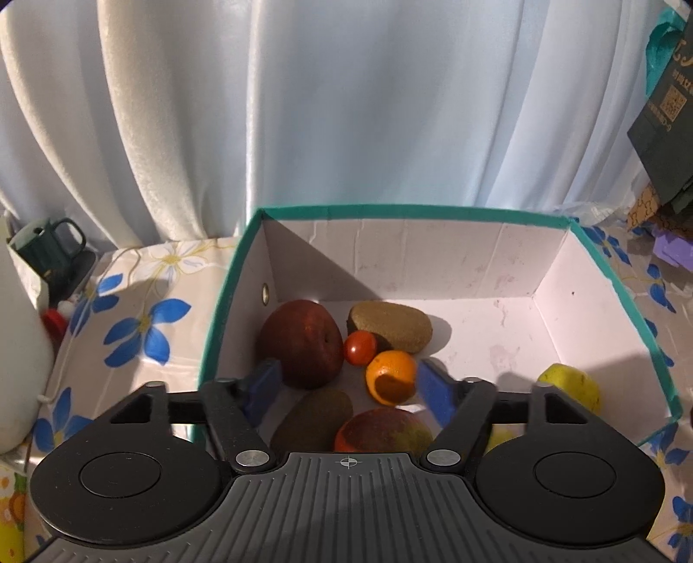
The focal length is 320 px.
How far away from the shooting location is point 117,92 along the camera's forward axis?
208 millimetres

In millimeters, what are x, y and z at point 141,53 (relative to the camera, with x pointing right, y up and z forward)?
(-186, 211, 190)

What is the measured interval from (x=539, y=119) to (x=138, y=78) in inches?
18.62

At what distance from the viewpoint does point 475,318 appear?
11.80 inches

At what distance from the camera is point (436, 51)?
10.69 inches

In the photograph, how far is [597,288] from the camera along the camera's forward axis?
215 mm

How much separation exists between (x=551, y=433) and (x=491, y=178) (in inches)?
16.99

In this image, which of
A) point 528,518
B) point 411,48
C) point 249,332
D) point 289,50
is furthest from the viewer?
point 411,48

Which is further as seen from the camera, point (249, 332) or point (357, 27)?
point (357, 27)

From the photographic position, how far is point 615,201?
0.44 m

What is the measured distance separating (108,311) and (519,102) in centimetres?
56.2

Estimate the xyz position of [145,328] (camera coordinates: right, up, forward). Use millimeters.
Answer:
(-205, -44, 283)

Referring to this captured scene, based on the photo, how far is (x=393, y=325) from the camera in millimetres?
251

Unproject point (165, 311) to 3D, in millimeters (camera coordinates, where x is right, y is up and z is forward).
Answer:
(-189, -27, 300)

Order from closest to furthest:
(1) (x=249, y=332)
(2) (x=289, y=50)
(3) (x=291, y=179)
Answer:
1. (1) (x=249, y=332)
2. (2) (x=289, y=50)
3. (3) (x=291, y=179)

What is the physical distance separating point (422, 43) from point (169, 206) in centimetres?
33.4

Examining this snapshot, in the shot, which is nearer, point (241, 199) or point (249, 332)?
point (249, 332)

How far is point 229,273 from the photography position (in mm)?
185

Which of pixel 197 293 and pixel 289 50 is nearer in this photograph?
pixel 289 50

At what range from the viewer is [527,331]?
0.29m

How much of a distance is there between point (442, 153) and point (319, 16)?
0.23 metres

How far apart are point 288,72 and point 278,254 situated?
173 millimetres

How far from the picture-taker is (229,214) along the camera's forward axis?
36.7 centimetres
